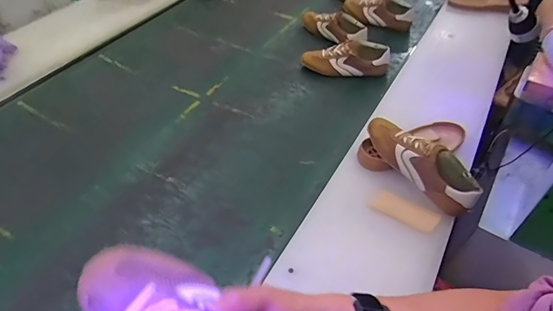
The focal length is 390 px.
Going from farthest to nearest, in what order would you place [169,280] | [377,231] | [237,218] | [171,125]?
[171,125] → [237,218] → [377,231] → [169,280]

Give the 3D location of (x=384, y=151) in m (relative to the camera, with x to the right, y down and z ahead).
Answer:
(0.219, -0.009, 0.791)

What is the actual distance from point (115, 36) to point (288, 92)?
638mm

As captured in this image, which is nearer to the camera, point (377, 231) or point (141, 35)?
point (377, 231)

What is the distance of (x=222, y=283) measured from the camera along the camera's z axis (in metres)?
0.713

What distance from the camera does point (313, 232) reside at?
73.9cm

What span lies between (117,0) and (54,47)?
331mm

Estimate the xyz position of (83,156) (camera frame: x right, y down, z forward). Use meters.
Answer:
(-0.452, 0.003, 0.917)

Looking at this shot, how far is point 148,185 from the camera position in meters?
0.857

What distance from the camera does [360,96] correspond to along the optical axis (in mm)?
1112

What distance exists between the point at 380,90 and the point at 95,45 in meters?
0.901

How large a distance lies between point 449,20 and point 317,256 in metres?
1.065

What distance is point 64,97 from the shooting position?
3.556 feet

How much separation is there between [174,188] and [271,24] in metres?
0.897

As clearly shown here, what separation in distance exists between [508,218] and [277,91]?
0.653 metres

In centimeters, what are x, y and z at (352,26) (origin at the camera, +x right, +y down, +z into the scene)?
(24.6, -41.6, 125.7)

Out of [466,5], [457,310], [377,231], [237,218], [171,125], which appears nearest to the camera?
[457,310]

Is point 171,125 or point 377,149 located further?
point 171,125

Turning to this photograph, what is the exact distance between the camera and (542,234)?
2.564 ft

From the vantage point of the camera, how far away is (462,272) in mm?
938

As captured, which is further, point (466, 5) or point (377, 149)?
point (466, 5)

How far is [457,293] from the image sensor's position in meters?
0.400

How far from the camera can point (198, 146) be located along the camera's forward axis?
0.931m
